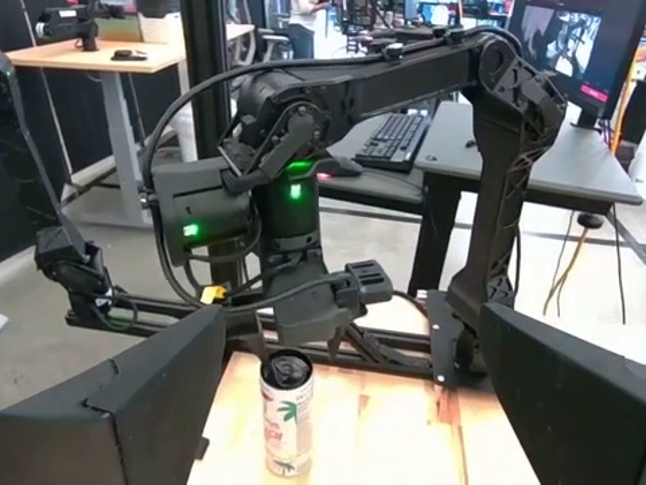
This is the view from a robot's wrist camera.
What's the range from the camera to point (557, 179)? Answer in cm. A rough figure will do.
Answer:
92
Nearer to camera: point (284, 170), or point (543, 451)?
Answer:
point (543, 451)
Estimate depth: point (637, 263). Answer in cm. A rough figure will do.
Answer:
248
Please tell me the depth of point (567, 306) as seen from the camera. Answer in cm. A rough figure will do.
Answer:
212
Work out how far point (395, 338) is from the camera's viewpoint. Answer in cm. A rough figure will do.
Answer:
68
Looking at this photo, what's the depth of point (323, 19)? Answer in cm. A rough figure will do.
Answer:
431
